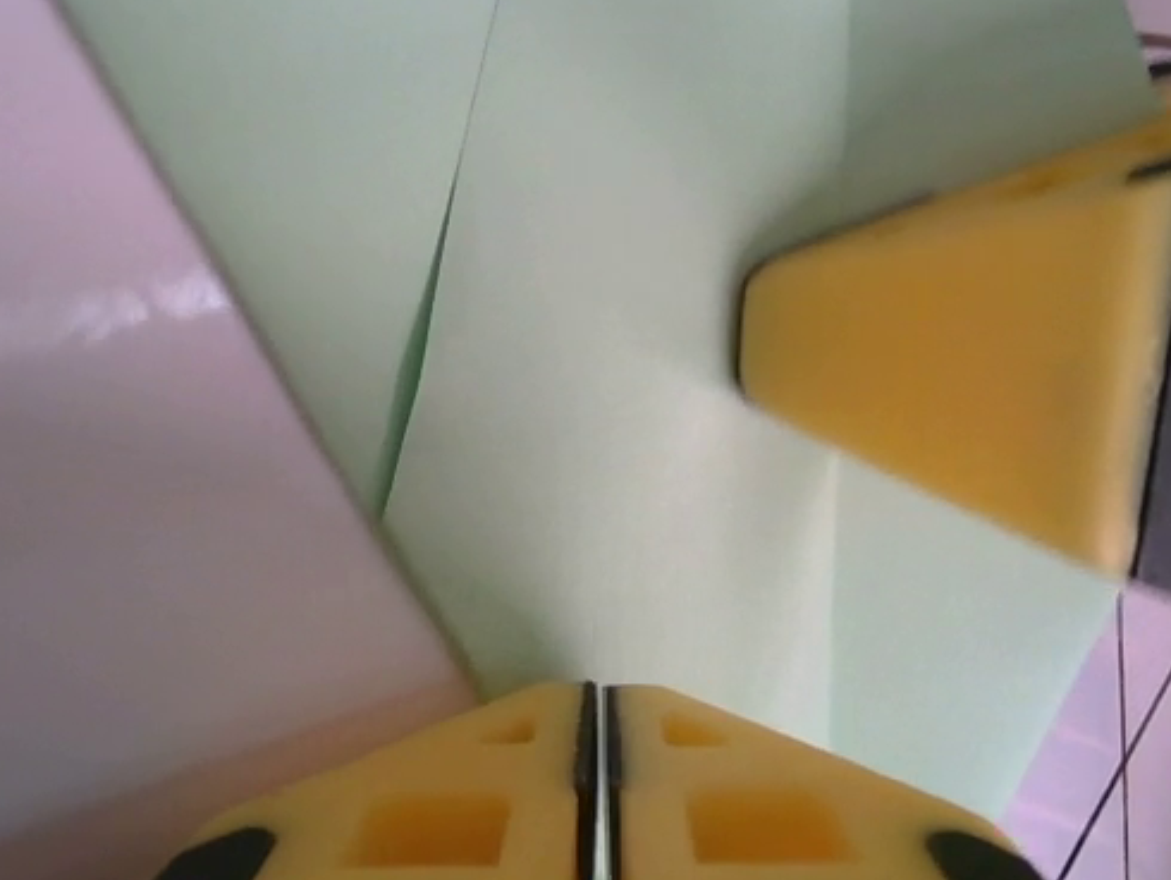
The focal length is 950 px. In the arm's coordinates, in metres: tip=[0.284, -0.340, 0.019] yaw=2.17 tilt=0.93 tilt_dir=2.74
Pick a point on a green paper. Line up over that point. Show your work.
Green paper: at (749, 49)
Going straight down, the gripper lands at: (538, 706)
Error right in the image ≈ 0.032 m
Error up in the image ≈ 0.076 m
Image right, in the arm's axes = (cos(yaw), sin(yaw)) = (cos(2.17), sin(2.17)) = (-0.564, 0.826)
Image up, in the arm's axes = (-sin(yaw), cos(yaw)) = (-0.826, -0.564)
Move = error right · image right + error up · image up = 0.032 · (-0.564, 0.826) + 0.076 · (-0.826, -0.564) = (-0.081, -0.016) m
New position = tip + move = (0.284, -0.340) + (-0.081, -0.016) = (0.203, -0.356) m
Length of the move = √((-0.081)² + (-0.016)²) = 0.083 m
Already lined up (within 0.02 m)? 0.083 ≥ 0.02, so no
